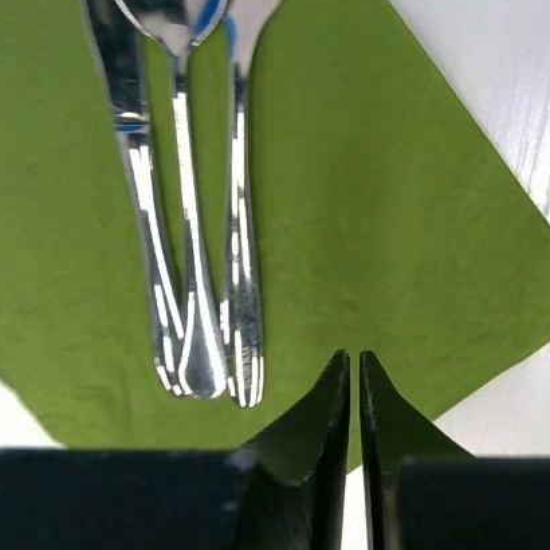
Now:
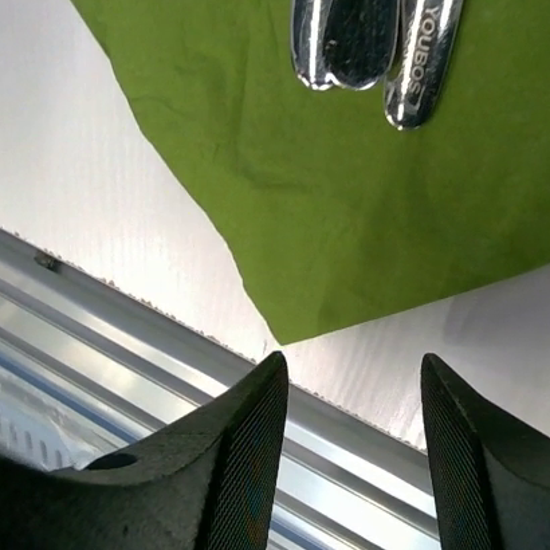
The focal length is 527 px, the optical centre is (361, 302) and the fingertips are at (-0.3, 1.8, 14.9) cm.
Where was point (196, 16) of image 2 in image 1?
[83, 363]
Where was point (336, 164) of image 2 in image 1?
[206, 436]
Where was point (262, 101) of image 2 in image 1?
[144, 405]
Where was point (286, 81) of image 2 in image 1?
[158, 391]
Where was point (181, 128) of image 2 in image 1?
[86, 432]
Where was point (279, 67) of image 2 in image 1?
[151, 385]
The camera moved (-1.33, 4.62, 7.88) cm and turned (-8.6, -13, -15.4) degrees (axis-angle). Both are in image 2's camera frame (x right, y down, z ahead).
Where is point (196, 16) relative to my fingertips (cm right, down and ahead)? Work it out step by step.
Match in image 1: (83, 363)
Lens distortion: small
Without the rotation = (83, 363) rotated by (8.6, 13, 15.4) degrees = (225, 228)
Parallax in y = 228 - 16 = 212 px
Pixels from centre = 228 - 302 = -74 px
Depth = (focal length * move down - pixels from centre * move ahead) / parallax = (527 * 4.62 - (-74) * 7.88) / 212 = (2434.74 - (-583.12)) / 212 = 3017.86 / 212 = 14.2 cm
Right of the camera = (x - centre x) * depth / focal length = (196 - 361) * 14.2 / 527 = -4.4 cm
Down from the camera = (y - centre y) * depth / focal length = (16 - 302) * 14.2 / 527 = -7.7 cm
From the fingertips = (right, down, depth) - fingertips = (-4.4, -7.7, 14.2) - (-0.3, 1.8, 14.9) = (-4.1, -9.5, -0.7) cm
Is that point where the fingertips would close? no
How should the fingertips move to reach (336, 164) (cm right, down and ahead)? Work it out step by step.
Match in image 1: (206, 436)
Lens distortion: small
Without the rotation = (206, 436) rotated by (8.6, 13, 15.4) degrees = (313, 324)
Parallax in y = 324 - 164 = 160 px
Pixels from centre = 324 - 302 = 22 px
Depth = (focal length * move down - pixels from centre * move ahead) / parallax = (527 * 4.62 - 22 * 7.88) / 160 = (2434.74 - 173.36) / 160 = 2261.38 / 160 = 14.1 cm
Right of the camera = (x - centre x) * depth / focal length = (336 - 361) * 14.1 / 527 = -0.7 cm
Down from the camera = (y - centre y) * depth / focal length = (164 - 302) * 14.1 / 527 = -3.7 cm
From the fingertips = (right, down, depth) - fingertips = (-0.7, -3.7, 14.1) - (-0.3, 1.8, 14.9) = (-0.4, -5.5, -0.8) cm
Is that point where the fingertips would close? no
